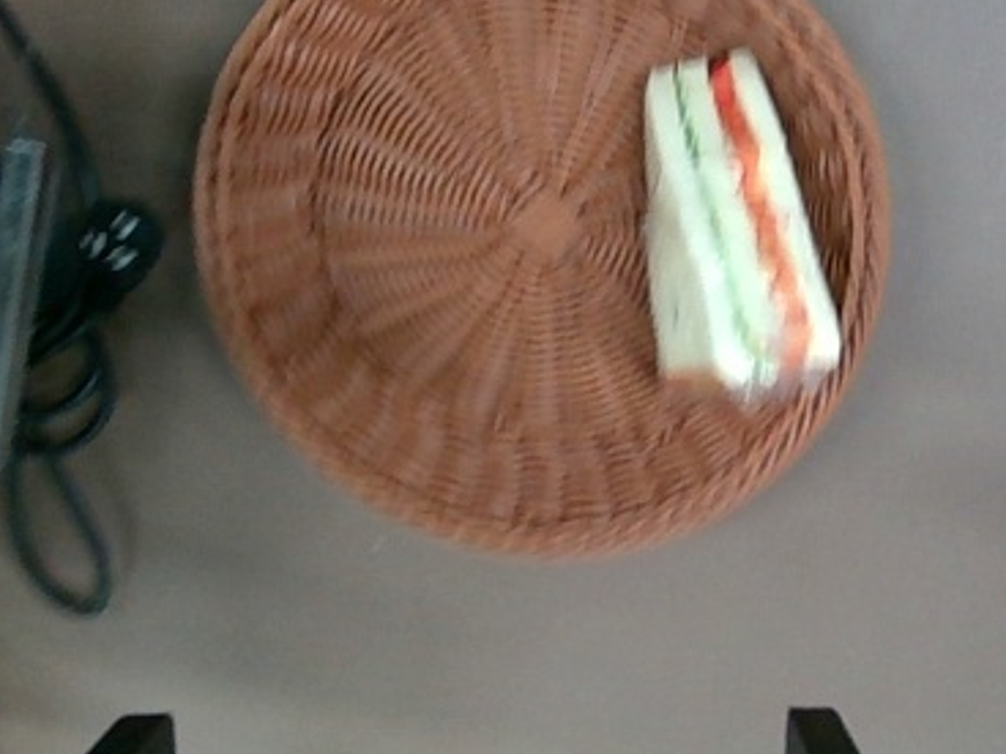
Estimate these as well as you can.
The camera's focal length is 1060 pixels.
Query: With a close-up lens at one fixed working distance, which of the sandwich at (747, 326) or the basket at (425, 195) would take less scanning to image completely?
Result: The sandwich.
Query: If this photo were printed on thin paper, held up to a light and viewed from the back, on which side would the sandwich at (747, 326) be: right or left?
Result: Left.
Query: Could the gripper sweep through the whole right half of the photo and hit the sandwich at (747, 326)?
Result: Yes.
